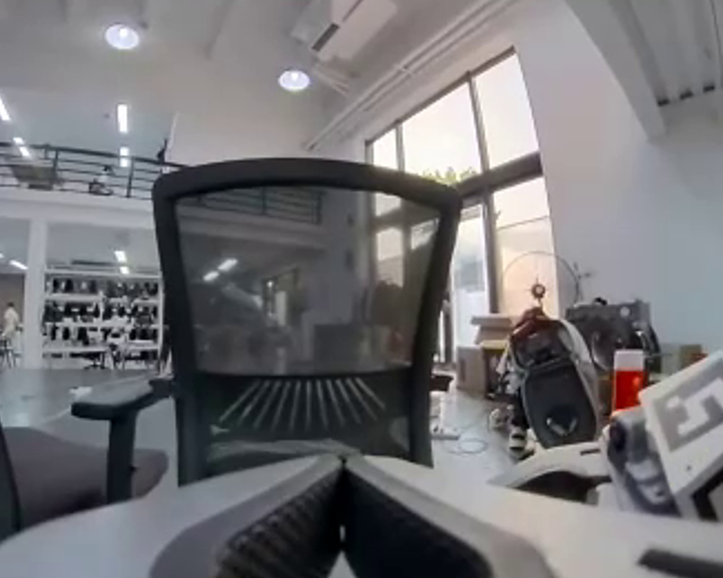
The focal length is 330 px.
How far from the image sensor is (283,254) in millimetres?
482

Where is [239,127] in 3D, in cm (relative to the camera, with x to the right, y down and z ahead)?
(-222.0, -297.4, 557.5)

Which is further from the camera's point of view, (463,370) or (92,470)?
(463,370)

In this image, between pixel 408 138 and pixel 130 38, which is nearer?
pixel 130 38

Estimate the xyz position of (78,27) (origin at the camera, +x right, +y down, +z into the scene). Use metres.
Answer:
(-4.309, -4.085, 3.386)

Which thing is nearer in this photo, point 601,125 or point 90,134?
point 601,125

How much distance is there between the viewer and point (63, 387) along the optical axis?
114.62 inches

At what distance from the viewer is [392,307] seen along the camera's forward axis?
21.86 inches

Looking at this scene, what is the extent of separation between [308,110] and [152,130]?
297.6 centimetres

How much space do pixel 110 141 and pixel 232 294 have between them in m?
6.101

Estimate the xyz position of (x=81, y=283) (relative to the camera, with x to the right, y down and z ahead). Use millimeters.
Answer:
(-4277, -90, 4199)

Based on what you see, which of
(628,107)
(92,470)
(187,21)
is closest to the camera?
(92,470)

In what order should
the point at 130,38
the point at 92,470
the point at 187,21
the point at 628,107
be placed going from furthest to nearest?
the point at 187,21
the point at 130,38
the point at 628,107
the point at 92,470

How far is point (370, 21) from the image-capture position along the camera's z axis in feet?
13.108

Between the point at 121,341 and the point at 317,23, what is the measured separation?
17.932ft

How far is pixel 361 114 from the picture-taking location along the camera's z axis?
18.490ft

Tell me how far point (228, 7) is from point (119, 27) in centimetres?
166.4

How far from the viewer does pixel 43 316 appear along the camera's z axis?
3796 millimetres

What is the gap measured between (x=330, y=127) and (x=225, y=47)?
2341 mm

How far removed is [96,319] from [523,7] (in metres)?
7.369

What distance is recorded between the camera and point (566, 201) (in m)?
3.147

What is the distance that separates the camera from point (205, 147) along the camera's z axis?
5355mm

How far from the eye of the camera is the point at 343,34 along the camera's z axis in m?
4.161
